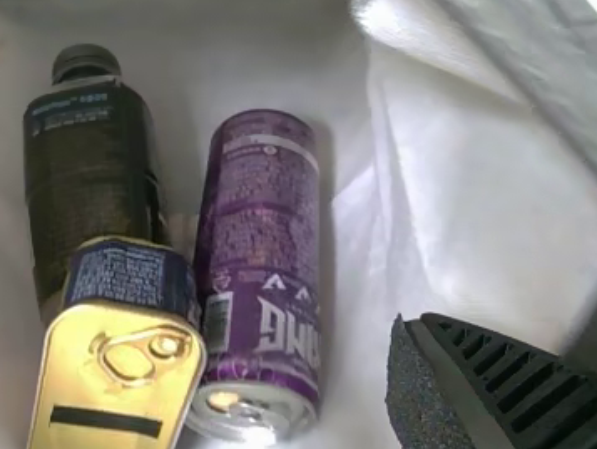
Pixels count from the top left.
From where this photo was taken, how far away is point (346, 108)? Answer: approximately 38.6 cm
Camera distance of point (233, 220)? Answer: approximately 29.3 cm
Point (141, 315) — depth? Answer: approximately 22.7 cm
Could you estimate how far point (216, 335) is from the camera? Answer: approximately 26.3 cm
Tell me which of point (64, 74) and point (286, 34) sits nearer to the lens. Answer: point (64, 74)
